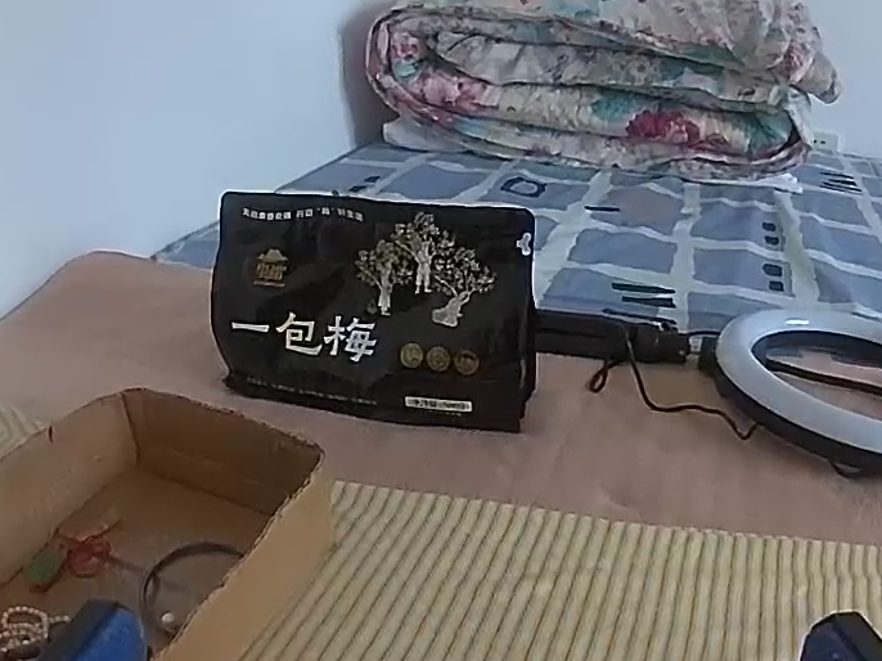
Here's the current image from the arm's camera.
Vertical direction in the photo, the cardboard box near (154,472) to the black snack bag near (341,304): up.
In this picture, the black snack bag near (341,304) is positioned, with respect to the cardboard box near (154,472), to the right.
